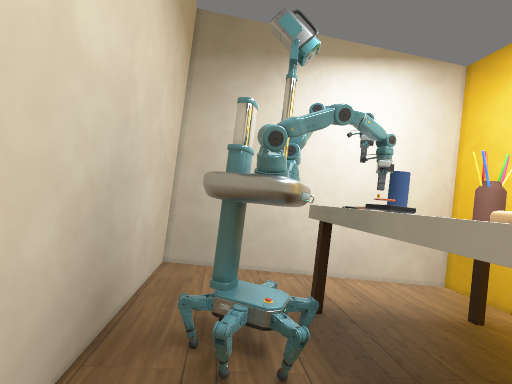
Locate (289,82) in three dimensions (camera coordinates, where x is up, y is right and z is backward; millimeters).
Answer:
(538, 165, -1295)

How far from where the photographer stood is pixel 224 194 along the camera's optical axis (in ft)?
3.765

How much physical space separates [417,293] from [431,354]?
1.350m

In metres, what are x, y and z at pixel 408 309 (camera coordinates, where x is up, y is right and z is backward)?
(-0.949, 1.232, -2.128)

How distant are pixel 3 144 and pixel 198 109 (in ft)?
7.327

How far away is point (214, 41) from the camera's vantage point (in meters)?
2.720

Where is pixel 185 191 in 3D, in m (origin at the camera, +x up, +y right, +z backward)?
(0.005, -0.712, -2.659)

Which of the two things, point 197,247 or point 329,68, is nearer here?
point 197,247

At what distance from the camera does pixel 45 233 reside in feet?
2.504

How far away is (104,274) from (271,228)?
177.1cm

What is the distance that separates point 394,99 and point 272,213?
1.899 m

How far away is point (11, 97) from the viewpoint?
1.920 feet

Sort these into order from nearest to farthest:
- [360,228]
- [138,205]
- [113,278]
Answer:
[360,228] → [113,278] → [138,205]

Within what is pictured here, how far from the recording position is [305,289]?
7.575 feet

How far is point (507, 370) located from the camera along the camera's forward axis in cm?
138.1

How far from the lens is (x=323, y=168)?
9.373 feet

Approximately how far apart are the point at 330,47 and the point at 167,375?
3.179 meters

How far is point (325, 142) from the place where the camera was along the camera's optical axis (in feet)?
9.397

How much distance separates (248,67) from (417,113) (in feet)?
6.520

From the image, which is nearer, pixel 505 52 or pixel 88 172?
pixel 88 172

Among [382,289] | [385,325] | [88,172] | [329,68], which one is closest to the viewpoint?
[88,172]

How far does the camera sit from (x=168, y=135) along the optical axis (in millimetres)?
2168

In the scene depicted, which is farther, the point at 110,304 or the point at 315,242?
the point at 315,242
